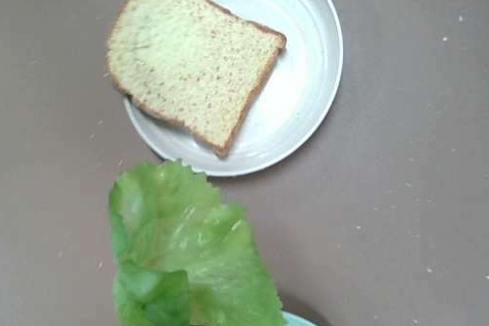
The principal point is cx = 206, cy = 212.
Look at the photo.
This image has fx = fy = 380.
Write the position of the bread relative to the camera as x, y, z, in centimeters, using the axes x right, y up, z backward.
=> (-1.5, 13.4, -33.0)
What is the 3D position of the ruffled green lettuce leaf relative to the camera, given as x, y, z in centimeters with axes x right, y up, z backward?
=> (-1.1, -1.8, -18.8)
